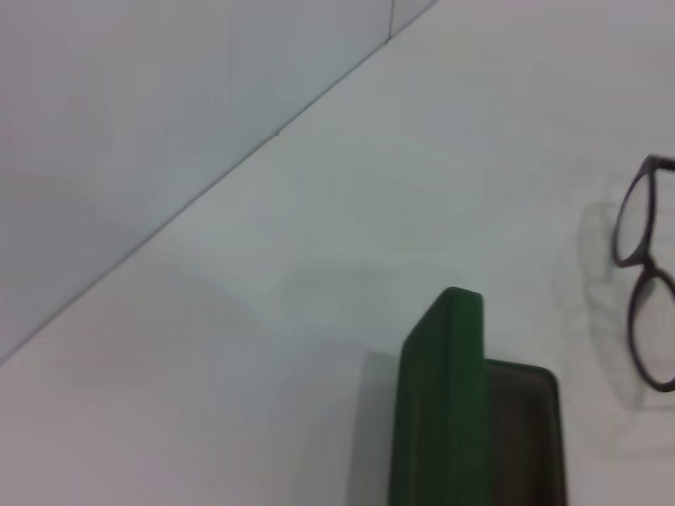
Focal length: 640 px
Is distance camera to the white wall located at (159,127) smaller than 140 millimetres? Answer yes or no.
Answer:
no
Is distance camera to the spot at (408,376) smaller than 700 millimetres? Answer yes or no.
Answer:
yes
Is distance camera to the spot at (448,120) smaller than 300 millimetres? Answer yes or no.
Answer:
no
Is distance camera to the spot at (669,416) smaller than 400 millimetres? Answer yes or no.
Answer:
yes
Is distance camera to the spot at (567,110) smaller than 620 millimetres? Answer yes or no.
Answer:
yes
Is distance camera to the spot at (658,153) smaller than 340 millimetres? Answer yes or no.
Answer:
no
